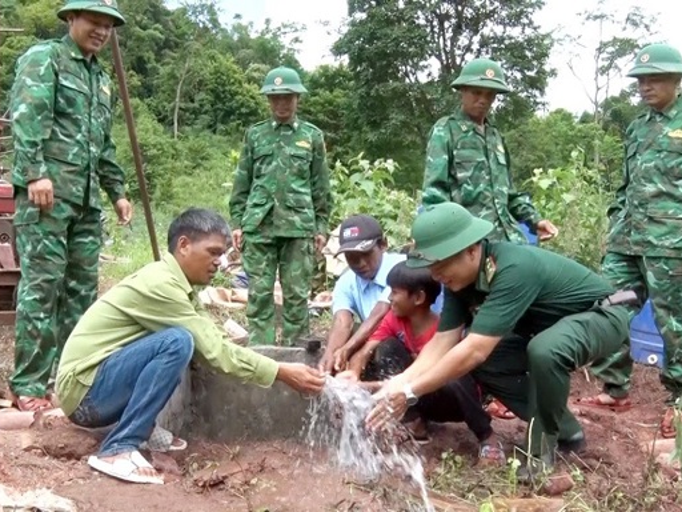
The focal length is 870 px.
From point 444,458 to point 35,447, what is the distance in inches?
63.7

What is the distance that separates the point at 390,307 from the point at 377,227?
384 millimetres

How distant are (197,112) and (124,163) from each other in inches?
345

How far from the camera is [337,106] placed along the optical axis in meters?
28.4

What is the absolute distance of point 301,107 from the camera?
28652 mm

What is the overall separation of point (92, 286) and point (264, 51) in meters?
36.6

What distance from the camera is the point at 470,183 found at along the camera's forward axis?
453cm

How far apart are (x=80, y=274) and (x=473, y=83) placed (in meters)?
2.16

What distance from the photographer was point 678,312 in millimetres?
4548

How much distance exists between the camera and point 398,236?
825 centimetres

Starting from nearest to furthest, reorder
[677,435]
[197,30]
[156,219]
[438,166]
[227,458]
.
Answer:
[677,435]
[227,458]
[438,166]
[156,219]
[197,30]

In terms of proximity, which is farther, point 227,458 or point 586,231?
point 586,231

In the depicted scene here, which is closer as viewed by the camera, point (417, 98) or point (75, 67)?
point (75, 67)

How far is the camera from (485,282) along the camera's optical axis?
11.0 feet

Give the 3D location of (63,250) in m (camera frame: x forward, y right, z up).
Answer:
(3.93, -1.27, 0.03)

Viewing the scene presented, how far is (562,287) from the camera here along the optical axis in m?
3.57

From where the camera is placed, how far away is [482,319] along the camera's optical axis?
10.7 ft

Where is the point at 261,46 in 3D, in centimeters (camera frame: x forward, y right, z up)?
(3940, -360, 954)

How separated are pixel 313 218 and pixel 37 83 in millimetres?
2096

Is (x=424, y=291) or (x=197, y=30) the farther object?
(x=197, y=30)

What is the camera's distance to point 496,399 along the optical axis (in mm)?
4023

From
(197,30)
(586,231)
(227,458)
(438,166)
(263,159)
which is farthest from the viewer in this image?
(197,30)

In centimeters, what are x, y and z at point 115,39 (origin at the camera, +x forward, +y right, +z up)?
(450, -118, 113)
